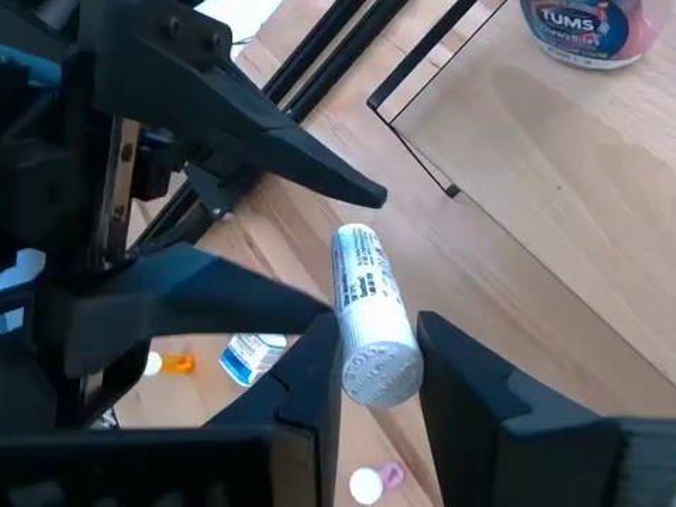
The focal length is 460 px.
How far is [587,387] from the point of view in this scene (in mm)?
360

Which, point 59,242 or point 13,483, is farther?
point 59,242

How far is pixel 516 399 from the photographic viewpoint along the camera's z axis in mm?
65

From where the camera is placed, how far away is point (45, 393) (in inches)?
6.06

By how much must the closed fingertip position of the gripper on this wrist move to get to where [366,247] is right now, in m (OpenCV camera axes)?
(-0.002, -0.020, 0.026)

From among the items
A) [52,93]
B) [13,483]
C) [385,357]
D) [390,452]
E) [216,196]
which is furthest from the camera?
[216,196]

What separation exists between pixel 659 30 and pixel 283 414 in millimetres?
299

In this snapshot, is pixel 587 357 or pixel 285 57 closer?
pixel 587 357

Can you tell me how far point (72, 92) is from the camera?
0.406 ft

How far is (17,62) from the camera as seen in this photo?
0.117 meters

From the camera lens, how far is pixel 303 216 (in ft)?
1.757

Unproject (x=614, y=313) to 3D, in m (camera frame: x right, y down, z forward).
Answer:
(0.142, 0.031, 0.233)

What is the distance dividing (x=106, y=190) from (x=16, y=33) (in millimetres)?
46

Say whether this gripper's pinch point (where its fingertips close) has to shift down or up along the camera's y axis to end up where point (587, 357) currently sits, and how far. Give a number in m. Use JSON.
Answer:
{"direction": "down", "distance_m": 0.065}

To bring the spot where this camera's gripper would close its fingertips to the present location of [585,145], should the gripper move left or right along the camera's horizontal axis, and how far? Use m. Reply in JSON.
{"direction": "right", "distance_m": 0.132}

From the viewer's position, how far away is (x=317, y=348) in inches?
3.35

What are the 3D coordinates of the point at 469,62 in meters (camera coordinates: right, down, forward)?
(0.089, -0.130, 0.308)

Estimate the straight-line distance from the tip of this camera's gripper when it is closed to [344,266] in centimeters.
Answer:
2.4

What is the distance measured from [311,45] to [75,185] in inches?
19.77

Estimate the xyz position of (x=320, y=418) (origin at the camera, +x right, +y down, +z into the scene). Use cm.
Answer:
(-0.2, 2.3, 6.3)

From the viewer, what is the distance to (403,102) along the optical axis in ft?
1.074

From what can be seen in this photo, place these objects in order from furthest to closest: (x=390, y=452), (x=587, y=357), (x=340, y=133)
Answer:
1. (x=340, y=133)
2. (x=390, y=452)
3. (x=587, y=357)

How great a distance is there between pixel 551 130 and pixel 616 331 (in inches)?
4.80

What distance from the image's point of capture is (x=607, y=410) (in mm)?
350

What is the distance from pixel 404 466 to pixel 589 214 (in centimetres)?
28.2

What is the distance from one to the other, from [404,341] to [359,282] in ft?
0.085

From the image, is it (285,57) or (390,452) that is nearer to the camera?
(390,452)
